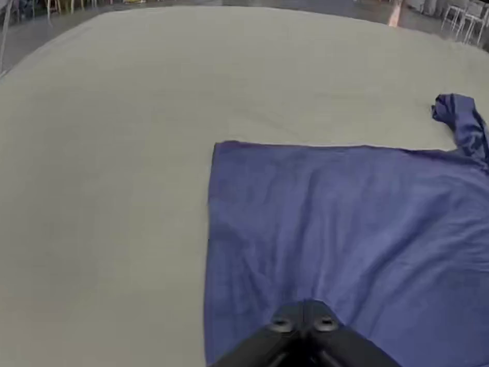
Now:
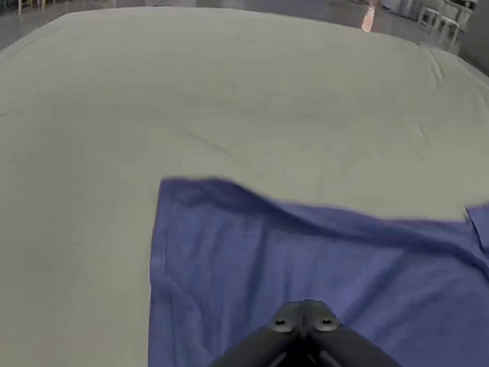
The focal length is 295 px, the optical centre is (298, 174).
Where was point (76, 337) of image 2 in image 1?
[133, 276]
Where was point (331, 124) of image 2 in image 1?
[366, 104]
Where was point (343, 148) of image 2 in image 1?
[378, 124]
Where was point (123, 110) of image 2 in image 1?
[173, 91]
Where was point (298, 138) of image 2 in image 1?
[337, 114]
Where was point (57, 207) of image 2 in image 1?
[115, 168]
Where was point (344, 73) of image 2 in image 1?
[375, 63]
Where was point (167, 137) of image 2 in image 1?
[217, 112]
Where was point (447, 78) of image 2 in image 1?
[473, 69]
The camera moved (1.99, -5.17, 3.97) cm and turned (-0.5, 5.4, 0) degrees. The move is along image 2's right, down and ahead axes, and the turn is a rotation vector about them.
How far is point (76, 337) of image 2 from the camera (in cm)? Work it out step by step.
Match in image 1: (133, 276)
Lens distortion: too large to triangulate
Estimated depth ≈ 19.1 cm
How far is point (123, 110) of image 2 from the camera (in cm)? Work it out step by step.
Match in image 1: (173, 91)
Lens distortion: too large to triangulate
Estimated depth ≈ 45.5 cm
